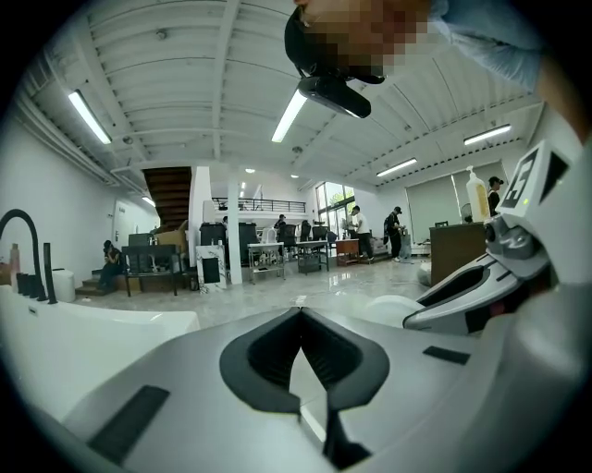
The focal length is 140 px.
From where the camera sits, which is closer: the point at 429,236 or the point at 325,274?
the point at 325,274

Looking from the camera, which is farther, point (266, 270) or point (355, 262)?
point (355, 262)

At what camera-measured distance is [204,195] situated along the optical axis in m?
3.68

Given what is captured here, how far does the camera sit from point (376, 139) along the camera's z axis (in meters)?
2.43

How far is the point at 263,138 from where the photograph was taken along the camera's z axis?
2.42 meters

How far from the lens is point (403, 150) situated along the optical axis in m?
2.62

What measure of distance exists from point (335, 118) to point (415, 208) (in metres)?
4.27

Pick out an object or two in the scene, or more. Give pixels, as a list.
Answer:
- black faucet (36, 245)

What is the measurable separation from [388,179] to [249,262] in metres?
5.41

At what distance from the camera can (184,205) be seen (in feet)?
11.09

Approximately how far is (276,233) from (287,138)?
2.12 m

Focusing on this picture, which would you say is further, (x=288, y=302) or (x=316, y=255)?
(x=316, y=255)

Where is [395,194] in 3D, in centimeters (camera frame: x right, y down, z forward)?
(363.6, -163.4, 453.0)

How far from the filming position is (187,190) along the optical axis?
3161 millimetres

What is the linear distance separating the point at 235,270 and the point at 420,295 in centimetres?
302.8

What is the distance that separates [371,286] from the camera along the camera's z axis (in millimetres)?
1944

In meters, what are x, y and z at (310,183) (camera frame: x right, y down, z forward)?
(0.518, -2.370, 5.833)

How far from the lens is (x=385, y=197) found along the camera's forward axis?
4867mm
